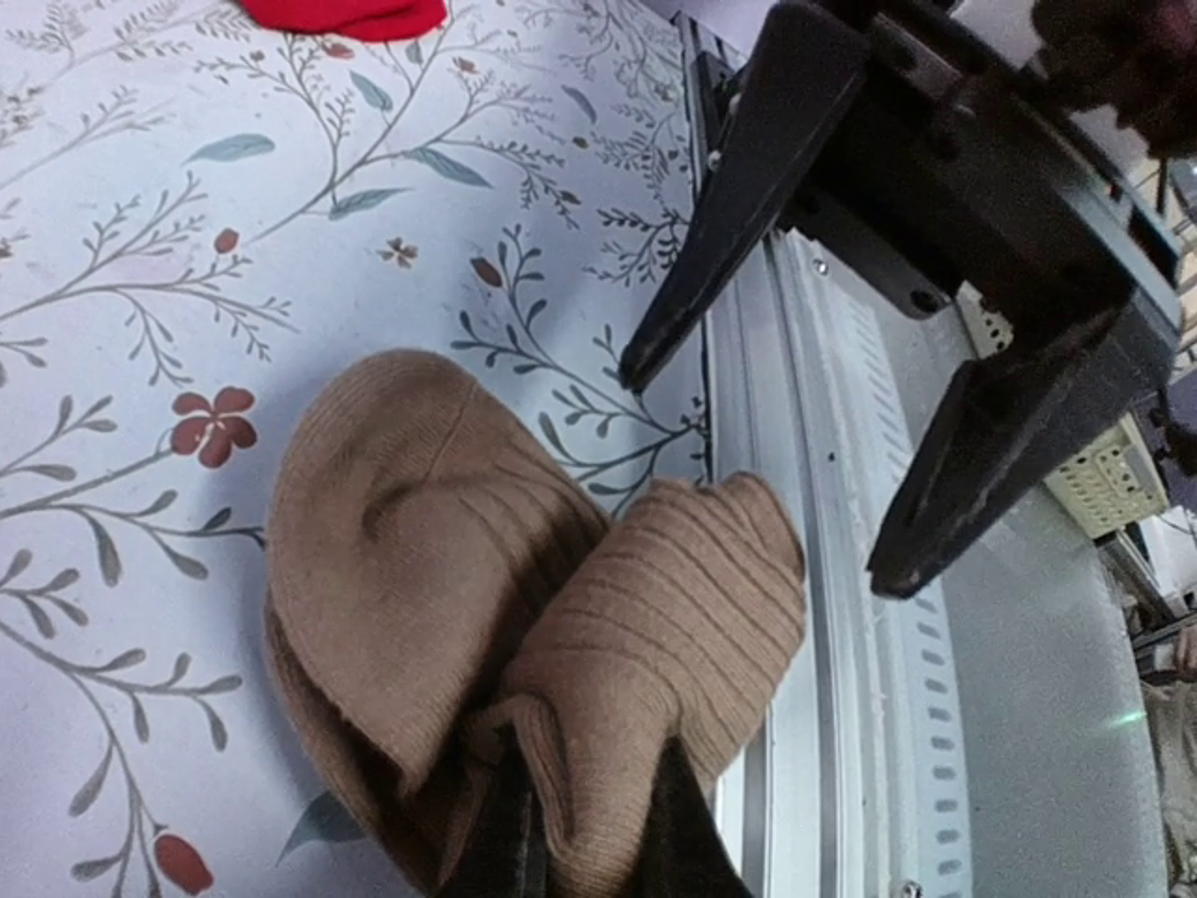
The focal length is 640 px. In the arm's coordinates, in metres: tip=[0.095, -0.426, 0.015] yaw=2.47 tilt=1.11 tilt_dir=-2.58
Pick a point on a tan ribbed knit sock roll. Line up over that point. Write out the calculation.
Tan ribbed knit sock roll: at (676, 631)
Going straight down, the gripper lands at: (594, 762)
Gap right in the image ≈ 0.004 m
Gap up in the image ≈ 0.020 m
Image right, in the arm's axes = (cos(yaw), sin(yaw)) = (cos(2.47), sin(2.47)) = (-0.783, 0.622)
Image up, in the arm's axes = (-sin(yaw), cos(yaw)) = (-0.622, -0.783)
Move = gap right * image right + gap up * image up = 0.004 * (-0.783, 0.622) + 0.020 * (-0.622, -0.783) = (-0.016, -0.013) m
Goal = tip + move = (0.095, -0.426) + (-0.016, -0.013) = (0.079, -0.439) m
Distance to move = sqrt((-0.016)^2 + (-0.013)^2) = 0.021 m
Lined up before the move (within 0.02 m)? 0.021 >= 0.02, so no
